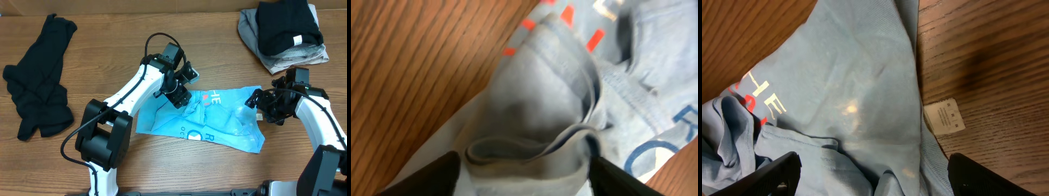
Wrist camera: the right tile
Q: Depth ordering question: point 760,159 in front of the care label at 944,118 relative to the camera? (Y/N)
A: N
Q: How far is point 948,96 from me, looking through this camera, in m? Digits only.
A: 0.130
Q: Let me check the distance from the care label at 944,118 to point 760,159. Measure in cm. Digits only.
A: 20.9
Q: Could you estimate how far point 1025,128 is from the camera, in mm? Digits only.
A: 118
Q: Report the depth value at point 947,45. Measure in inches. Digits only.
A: 4.7
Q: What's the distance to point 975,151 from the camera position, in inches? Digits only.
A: 5.4
